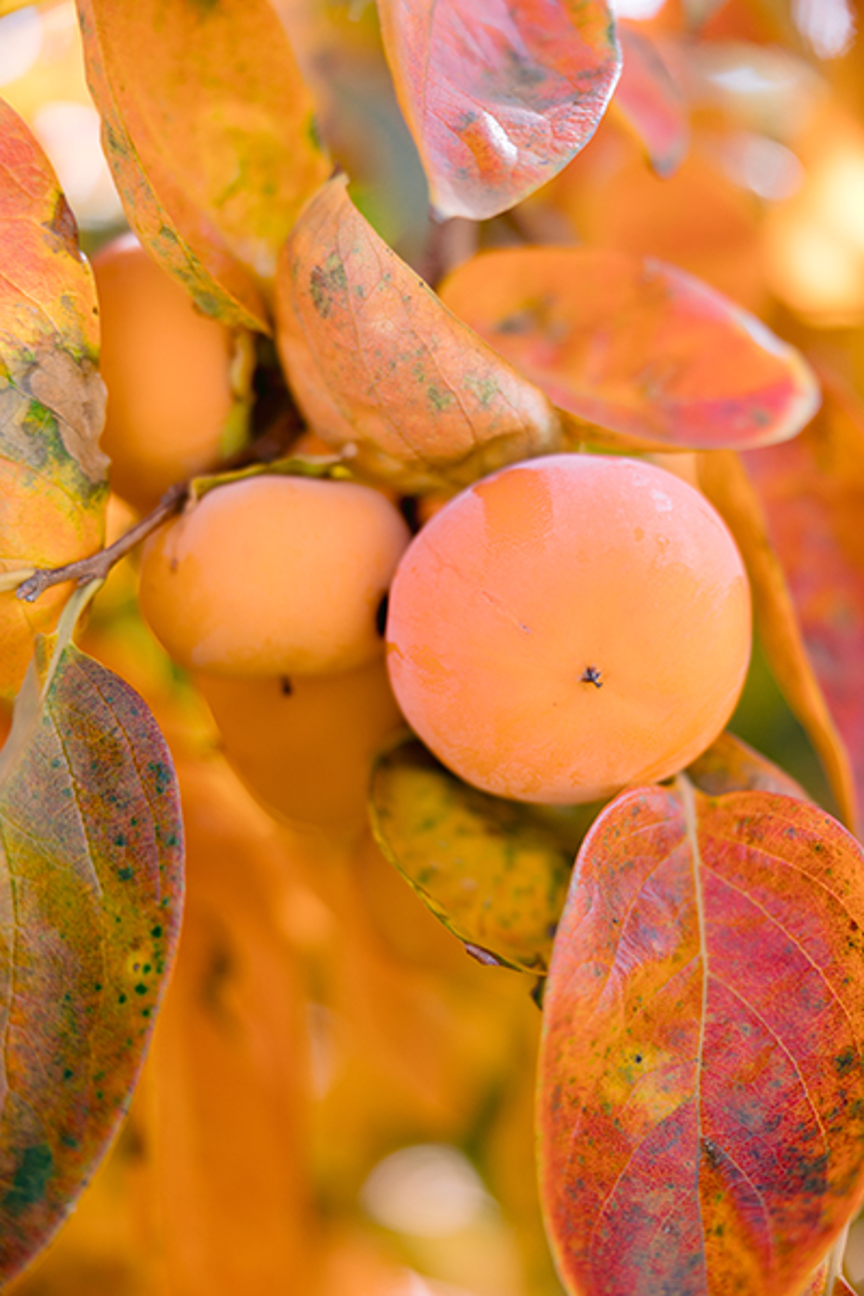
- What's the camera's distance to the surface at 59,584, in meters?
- Depth: 0.26 meters.
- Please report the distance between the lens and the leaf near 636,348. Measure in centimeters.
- I'd say 31 centimeters.
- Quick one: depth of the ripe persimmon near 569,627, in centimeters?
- 25 centimeters.
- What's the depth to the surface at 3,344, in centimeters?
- About 25 centimeters.
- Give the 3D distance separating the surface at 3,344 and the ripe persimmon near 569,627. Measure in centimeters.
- 11 centimeters or so.
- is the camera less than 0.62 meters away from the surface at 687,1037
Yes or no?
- yes
